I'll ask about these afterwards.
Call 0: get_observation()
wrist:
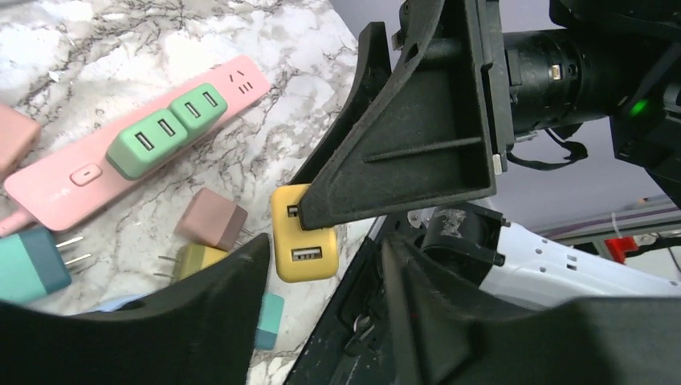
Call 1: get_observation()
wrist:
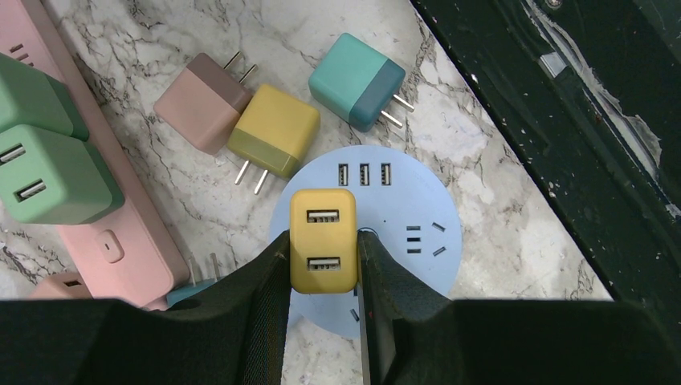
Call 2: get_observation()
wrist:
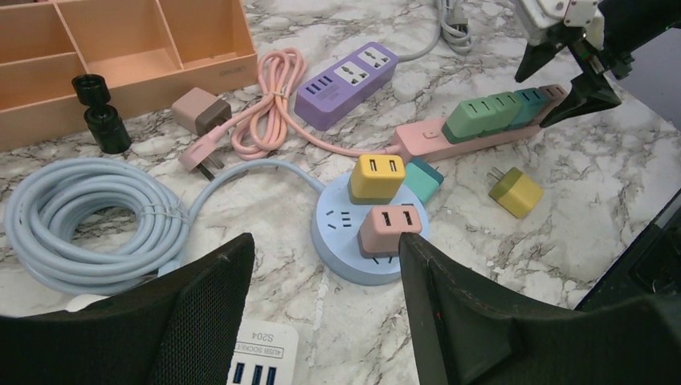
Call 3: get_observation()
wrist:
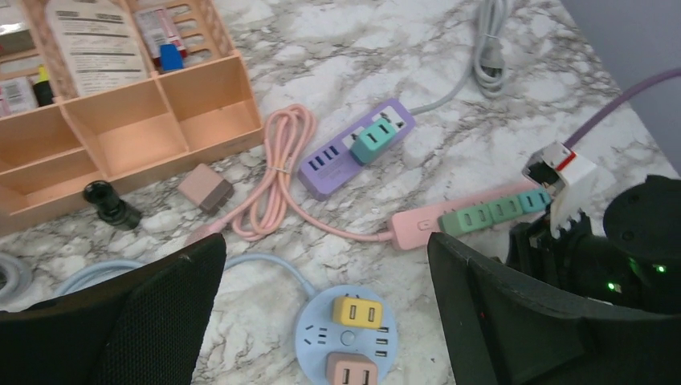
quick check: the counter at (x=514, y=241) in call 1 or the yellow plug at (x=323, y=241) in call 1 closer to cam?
the yellow plug
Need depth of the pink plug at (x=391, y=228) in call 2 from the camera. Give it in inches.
approx. 10.4 inches
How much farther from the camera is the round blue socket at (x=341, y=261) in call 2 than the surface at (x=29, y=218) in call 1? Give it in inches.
5.8 inches
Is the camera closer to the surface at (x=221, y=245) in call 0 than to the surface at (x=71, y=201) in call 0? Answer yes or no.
no
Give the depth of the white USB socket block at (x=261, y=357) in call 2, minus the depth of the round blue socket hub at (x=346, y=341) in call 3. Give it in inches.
-4.5 inches
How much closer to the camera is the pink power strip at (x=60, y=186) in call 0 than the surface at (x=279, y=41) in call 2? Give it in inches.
9.9 inches
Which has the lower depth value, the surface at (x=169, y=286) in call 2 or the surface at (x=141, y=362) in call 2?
the surface at (x=141, y=362) in call 2
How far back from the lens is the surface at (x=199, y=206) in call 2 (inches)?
approx. 12.5 inches
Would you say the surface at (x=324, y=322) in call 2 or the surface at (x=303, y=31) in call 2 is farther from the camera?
the surface at (x=303, y=31) in call 2
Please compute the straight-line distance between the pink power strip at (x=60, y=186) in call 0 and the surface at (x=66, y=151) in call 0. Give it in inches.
approx. 1.0 inches
